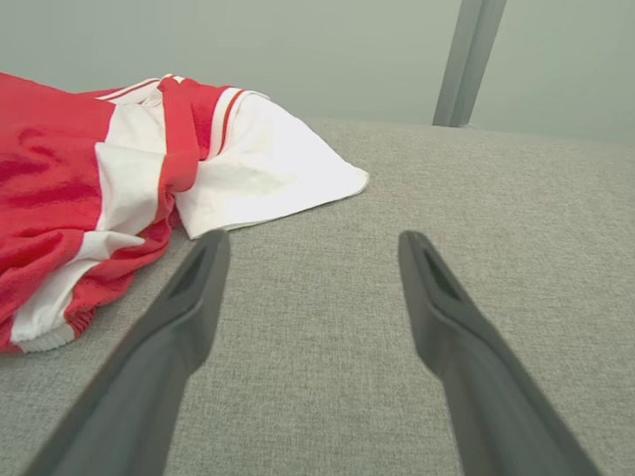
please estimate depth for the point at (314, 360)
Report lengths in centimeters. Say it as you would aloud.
twenty centimetres
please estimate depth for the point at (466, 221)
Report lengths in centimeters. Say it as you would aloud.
twenty-eight centimetres
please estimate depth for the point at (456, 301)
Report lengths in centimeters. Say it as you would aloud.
nine centimetres
